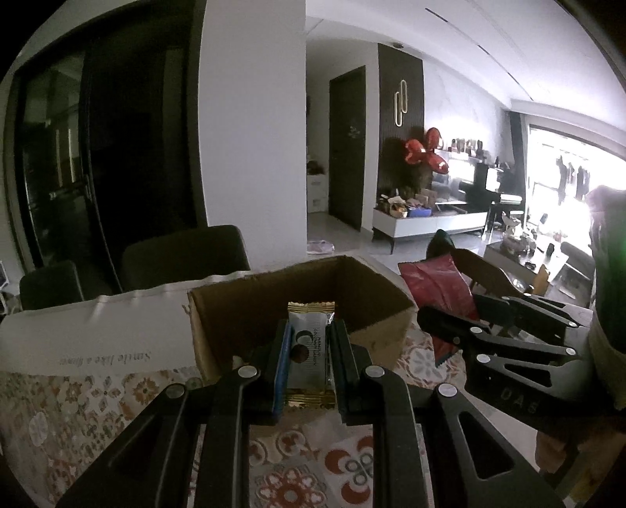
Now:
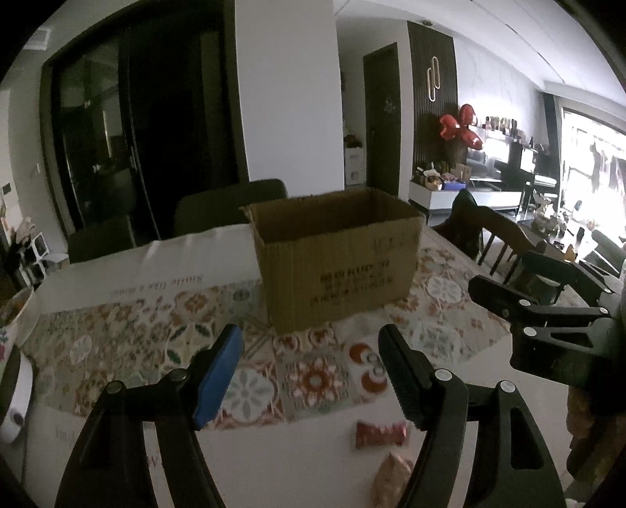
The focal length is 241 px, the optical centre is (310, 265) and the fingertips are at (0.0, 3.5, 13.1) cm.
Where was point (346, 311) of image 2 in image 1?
[316, 409]
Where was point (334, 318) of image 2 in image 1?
[303, 419]
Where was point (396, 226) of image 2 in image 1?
[381, 328]
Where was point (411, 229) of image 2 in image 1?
[399, 327]
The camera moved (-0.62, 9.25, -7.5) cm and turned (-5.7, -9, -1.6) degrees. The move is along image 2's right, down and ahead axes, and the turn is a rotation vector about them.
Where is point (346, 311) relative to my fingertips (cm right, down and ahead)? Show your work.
In image 1: (316, 409)
Lens distortion: too large to triangulate
Depth by eye ≈ 35.0 cm
Right of the camera ≈ 5.4 cm
Down from the camera ≈ 6.8 cm
From the fingertips = (right, down, depth) - fingertips = (5.4, 6.8, 35.0) - (0.0, 3.5, 13.1) = (5.4, 3.3, 21.9) cm
If I closed now, would that point be between the fingertips? no
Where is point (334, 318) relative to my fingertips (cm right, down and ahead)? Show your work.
In image 1: (303, 419)
Lens distortion: too large to triangulate
Depth by eye ≈ 35.0 cm
Right of the camera ≈ 3.6 cm
Down from the camera ≈ 7.8 cm
From the fingertips = (right, down, depth) - fingertips = (3.6, 7.8, 35.0) - (0.0, 3.5, 13.1) = (3.6, 4.3, 21.9) cm
If I closed now, would that point be between the fingertips? no
